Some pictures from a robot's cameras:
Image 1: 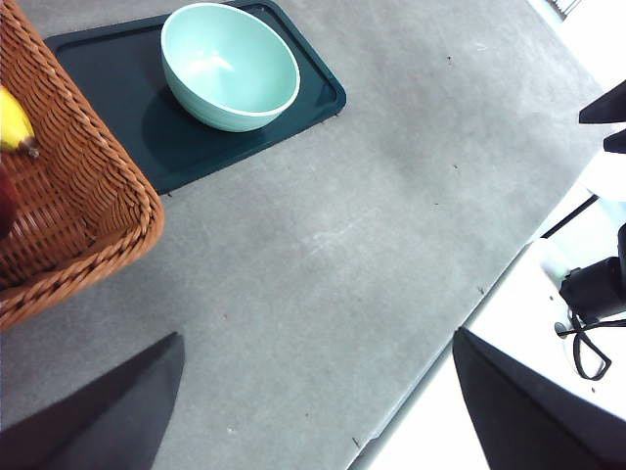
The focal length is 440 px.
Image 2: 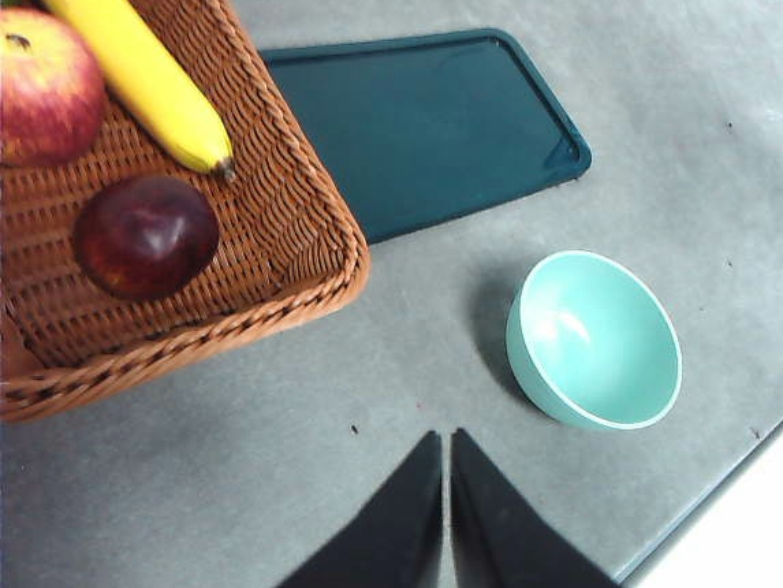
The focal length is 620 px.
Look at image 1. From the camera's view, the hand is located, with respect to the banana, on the right.
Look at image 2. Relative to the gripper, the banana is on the left.
